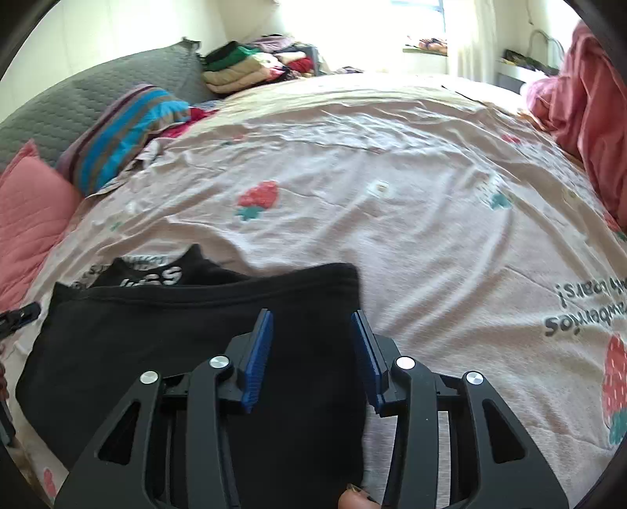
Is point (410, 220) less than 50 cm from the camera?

yes

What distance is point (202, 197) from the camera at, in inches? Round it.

12 in

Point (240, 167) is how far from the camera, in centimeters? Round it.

36 cm

